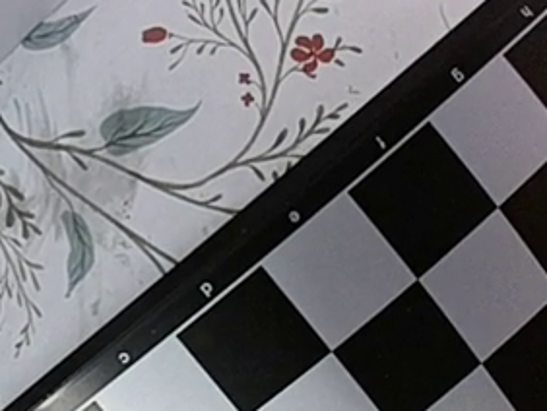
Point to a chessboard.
[462, 349]

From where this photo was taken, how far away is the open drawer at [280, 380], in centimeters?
not in this picture

